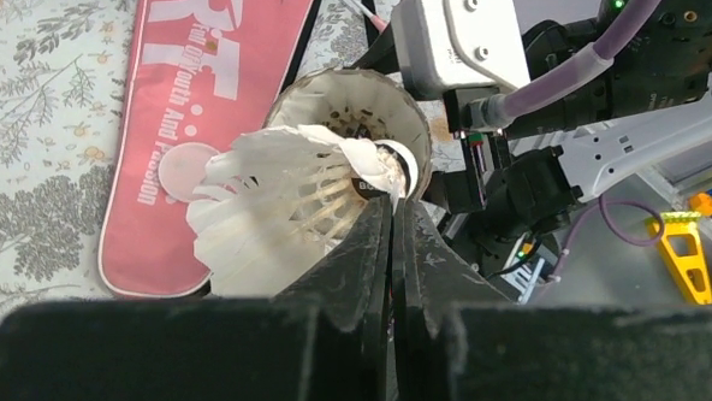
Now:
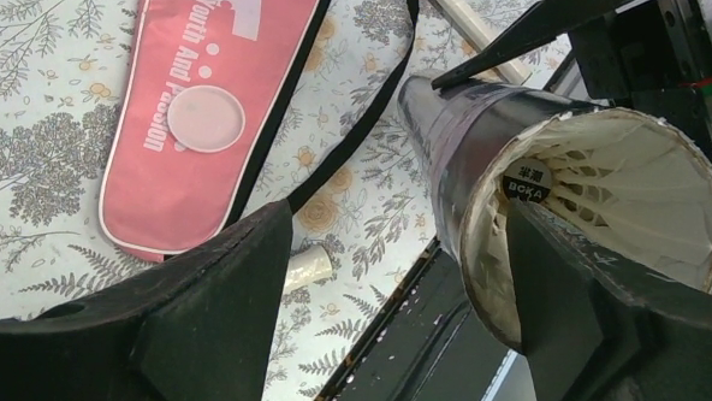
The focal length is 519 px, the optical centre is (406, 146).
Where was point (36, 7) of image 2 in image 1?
[33, 82]
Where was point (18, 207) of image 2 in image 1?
[22, 265]
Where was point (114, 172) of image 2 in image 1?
[111, 227]
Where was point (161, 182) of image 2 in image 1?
[155, 233]
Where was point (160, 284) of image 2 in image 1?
on the gripper
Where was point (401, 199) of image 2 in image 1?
hidden
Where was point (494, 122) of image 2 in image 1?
moved
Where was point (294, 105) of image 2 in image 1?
hidden
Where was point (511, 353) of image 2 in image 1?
hidden
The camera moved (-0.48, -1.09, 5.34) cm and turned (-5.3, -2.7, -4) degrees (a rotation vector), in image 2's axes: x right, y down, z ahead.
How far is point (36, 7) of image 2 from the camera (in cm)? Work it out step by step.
Match in image 1: (33, 82)
Lens distortion: small
With the camera's turn undone = (33, 82) rotated by (5.3, 2.7, 4) degrees = (70, 11)
Disparity in x = 70 - 36 = 34 px
Pixels from centre = 70 - 406 = -336 px
Depth = (focal length · move right - pixels from centre · move ahead) / disparity = (519 · (-0.48) - (-336) · 5.34) / 34 = (-249.12 - (-1794.24)) / 34 = 1545.12 / 34 = 45.4 cm
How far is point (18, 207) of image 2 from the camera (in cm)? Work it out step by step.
Match in image 1: (22, 265)
Lens distortion: small
With the camera's turn undone = (22, 265) rotated by (5.3, 2.7, 4) degrees = (58, 188)
Disparity in x = 58 - 18 = 40 px
Pixels from centre = 58 - 406 = -348 px
Depth = (focal length · move right - pixels from centre · move ahead) / disparity = (519 · (-0.48) - (-348) · 5.34) / 40 = (-249.12 - (-1858.32)) / 40 = 1609.2 / 40 = 40.2 cm
